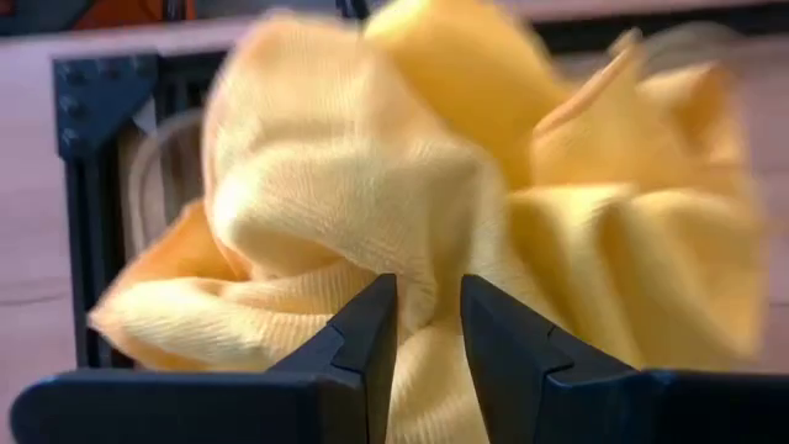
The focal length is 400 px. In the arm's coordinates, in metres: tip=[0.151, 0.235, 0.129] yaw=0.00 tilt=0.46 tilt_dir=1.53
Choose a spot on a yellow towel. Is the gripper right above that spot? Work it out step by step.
Yellow towel: at (571, 160)
Where the gripper would land: (410, 280)
Gap right in the picture ≈ 0.059 m
Gap up in the picture ≈ 0.049 m
Picture right, in the arm's axes = (cos(yaw), sin(yaw)) = (cos(0.00), sin(0.00)) = (1.000, 0.000)
Picture up, in the arm's axes = (-sin(yaw), cos(yaw)) = (0.000, 1.000)
Move = gap right * picture right + gap up * picture up = 0.059 * (1.000, 0.000) + 0.049 * (0.000, 1.000) = (0.059, 0.049) m
Target = tip + move = (0.151, 0.235) + (0.059, 0.049) = (0.210, 0.284) m
Distance to move = sqrt(0.059^2 + 0.049^2) = 0.077 m
Lined up (within 0.02 m)? 0.077 >= 0.02, so no
